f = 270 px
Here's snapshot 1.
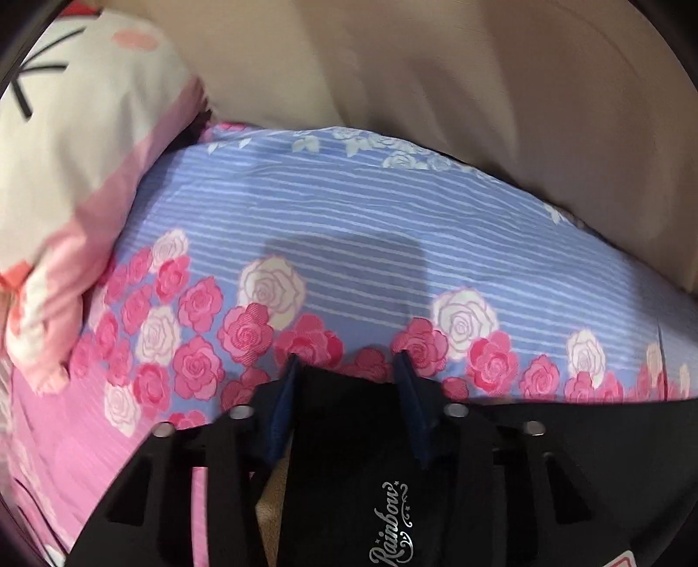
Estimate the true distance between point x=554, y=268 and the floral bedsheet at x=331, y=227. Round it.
14 cm
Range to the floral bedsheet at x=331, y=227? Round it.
15 cm
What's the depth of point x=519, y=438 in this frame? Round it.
6 cm
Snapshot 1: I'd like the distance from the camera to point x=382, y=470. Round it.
10 cm
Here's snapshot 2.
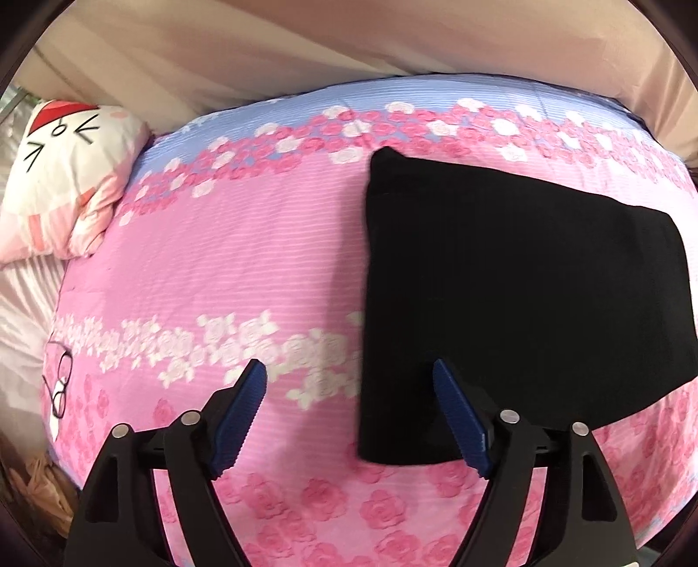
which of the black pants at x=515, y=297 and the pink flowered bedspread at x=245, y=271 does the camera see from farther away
the pink flowered bedspread
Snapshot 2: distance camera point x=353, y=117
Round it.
30 cm
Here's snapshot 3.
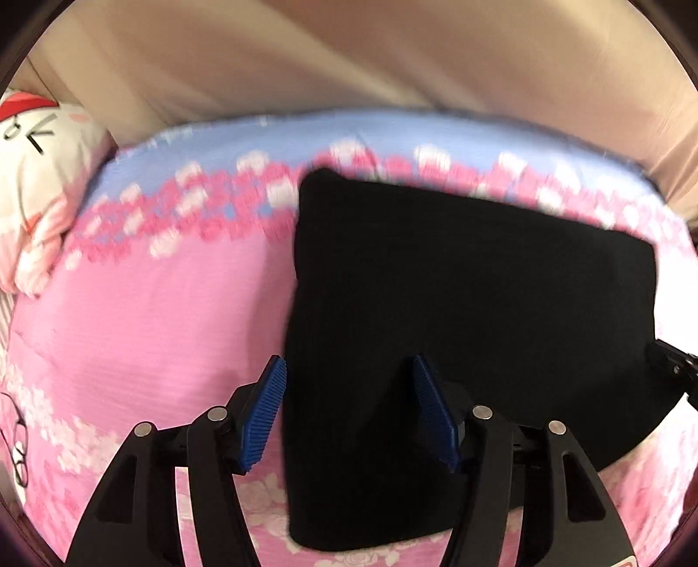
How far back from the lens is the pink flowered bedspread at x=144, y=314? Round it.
18 cm
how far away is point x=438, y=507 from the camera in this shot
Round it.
10 cm
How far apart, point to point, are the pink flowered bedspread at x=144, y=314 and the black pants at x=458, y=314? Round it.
23 cm
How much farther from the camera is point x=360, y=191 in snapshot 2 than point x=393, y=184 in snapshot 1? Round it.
8 cm
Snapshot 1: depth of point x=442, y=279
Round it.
14 cm
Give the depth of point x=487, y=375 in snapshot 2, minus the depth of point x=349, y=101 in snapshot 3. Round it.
-13 cm
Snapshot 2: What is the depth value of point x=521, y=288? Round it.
15 cm
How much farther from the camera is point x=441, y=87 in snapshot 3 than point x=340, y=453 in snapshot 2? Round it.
7 cm
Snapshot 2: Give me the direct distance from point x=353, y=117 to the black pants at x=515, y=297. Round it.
29 cm
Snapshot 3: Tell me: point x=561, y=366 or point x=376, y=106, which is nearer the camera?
point x=561, y=366
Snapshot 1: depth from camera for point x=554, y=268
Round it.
14 cm
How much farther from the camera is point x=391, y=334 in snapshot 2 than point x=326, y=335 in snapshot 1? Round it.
2 cm
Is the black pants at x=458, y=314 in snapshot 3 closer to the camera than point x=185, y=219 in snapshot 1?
yes
